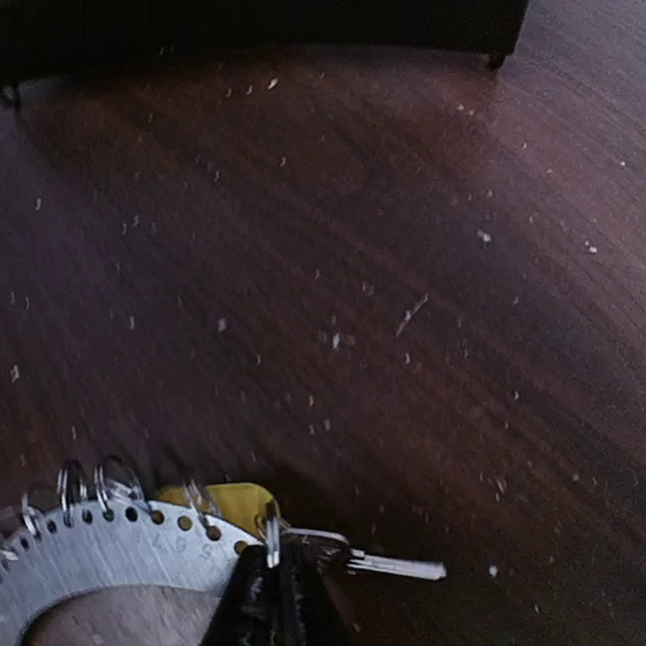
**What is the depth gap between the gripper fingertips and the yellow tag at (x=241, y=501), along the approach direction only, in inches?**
1.5

